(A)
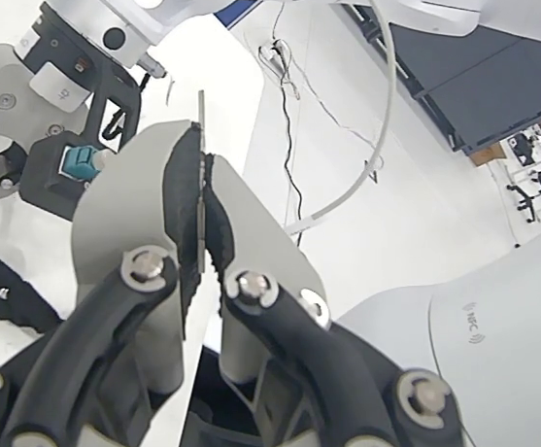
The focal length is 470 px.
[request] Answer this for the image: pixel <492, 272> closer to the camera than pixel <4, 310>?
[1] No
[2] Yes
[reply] [1] No
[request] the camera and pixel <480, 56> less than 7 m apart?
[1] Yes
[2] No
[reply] [1] Yes
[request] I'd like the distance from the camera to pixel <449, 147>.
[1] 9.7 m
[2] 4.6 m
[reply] [2] 4.6 m
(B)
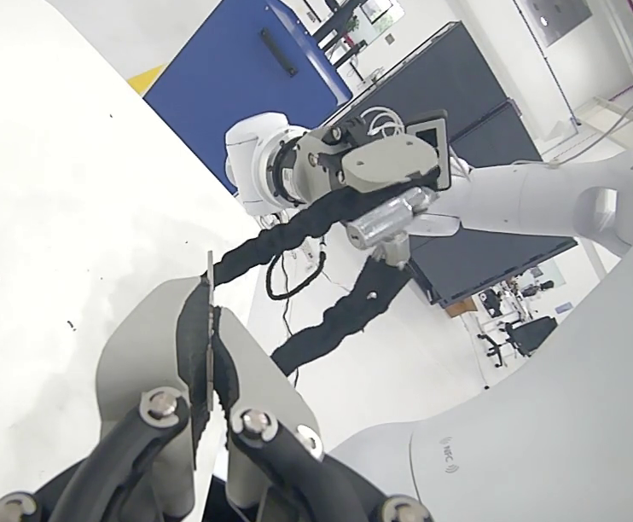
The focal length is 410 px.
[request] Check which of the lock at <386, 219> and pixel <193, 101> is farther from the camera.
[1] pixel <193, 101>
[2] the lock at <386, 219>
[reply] [1] pixel <193, 101>
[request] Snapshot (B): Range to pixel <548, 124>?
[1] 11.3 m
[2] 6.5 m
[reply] [2] 6.5 m
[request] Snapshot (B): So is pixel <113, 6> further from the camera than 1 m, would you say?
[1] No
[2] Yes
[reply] [2] Yes
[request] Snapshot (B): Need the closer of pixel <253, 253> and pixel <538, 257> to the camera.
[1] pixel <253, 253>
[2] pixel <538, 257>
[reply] [1] pixel <253, 253>
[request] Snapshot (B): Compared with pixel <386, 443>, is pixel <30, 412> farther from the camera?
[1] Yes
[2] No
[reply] [2] No
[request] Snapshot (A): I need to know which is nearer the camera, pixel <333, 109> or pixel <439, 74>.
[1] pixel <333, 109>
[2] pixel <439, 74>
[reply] [1] pixel <333, 109>
